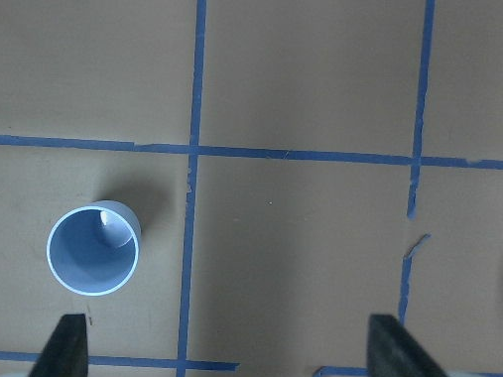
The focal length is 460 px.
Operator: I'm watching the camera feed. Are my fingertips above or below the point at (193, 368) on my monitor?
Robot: Above
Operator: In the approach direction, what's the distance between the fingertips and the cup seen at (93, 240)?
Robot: 33.4 cm
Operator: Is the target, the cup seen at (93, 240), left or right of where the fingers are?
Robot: Left
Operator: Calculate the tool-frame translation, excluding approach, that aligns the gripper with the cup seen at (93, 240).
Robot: 11.5 cm left, 6.5 cm down
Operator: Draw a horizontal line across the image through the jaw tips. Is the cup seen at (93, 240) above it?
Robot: Yes
